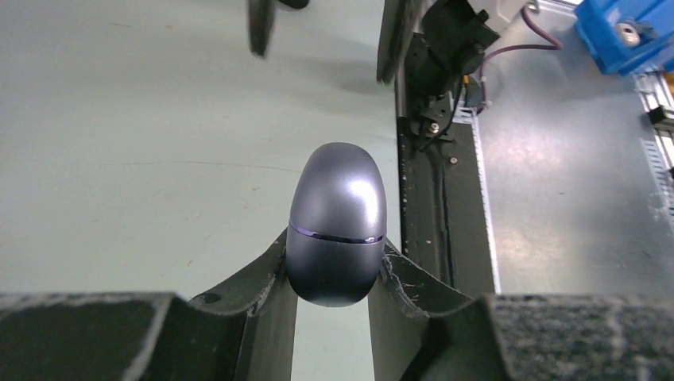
1. how far away is the point at column 447, row 69 from the point at column 470, row 241
Use centimeters. Answer in JSON.
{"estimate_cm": 22.8}
2. Which is further into the scene, the point at column 447, row 69 or the point at column 577, row 310? Answer in JSON.
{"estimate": "point at column 447, row 69"}
3. which one closer to camera, the point at column 130, row 45 or the point at column 656, row 25? Answer in JSON.
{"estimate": "point at column 130, row 45"}
4. Would you say the point at column 470, row 241 is behind the point at column 503, row 109, depth-wise, from the camera's view? Answer in JSON.
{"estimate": false}
5. Along the viewing direction, how far away is the point at column 509, row 124? Use centimeters. Answer in JSON.
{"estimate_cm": 54.8}
6. How much distance lies between the point at column 577, row 310 and the point at column 130, row 45, point to point? Use centimeters. Answer in JSON.
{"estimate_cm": 54.6}
